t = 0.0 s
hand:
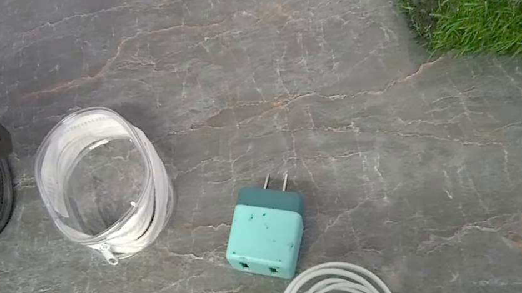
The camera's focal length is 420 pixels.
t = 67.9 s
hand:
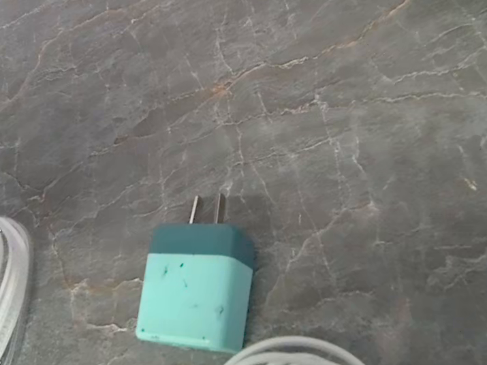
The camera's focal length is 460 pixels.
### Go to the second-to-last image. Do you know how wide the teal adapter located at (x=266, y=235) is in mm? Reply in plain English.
Roughly 43 mm.

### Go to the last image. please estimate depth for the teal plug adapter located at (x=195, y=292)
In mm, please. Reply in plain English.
The teal plug adapter located at (x=195, y=292) sits about 179 mm away.

